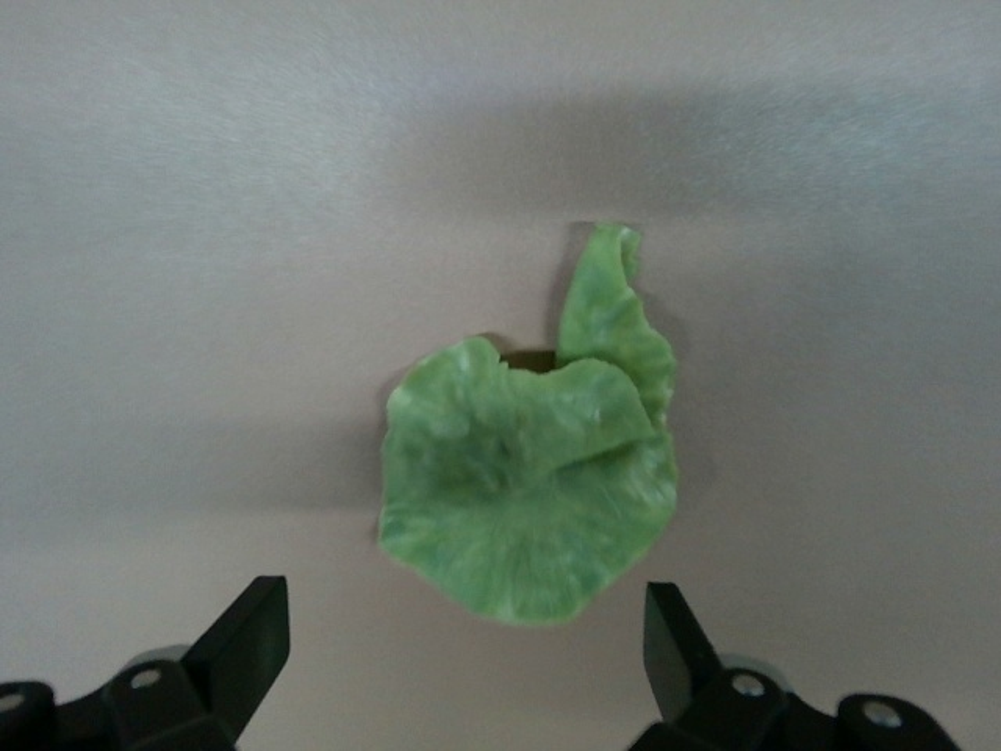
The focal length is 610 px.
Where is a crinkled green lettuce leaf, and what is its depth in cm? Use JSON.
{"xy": [529, 481], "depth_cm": 22.0}
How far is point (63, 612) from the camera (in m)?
0.253
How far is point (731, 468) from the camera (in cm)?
23.6
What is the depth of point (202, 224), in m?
0.201
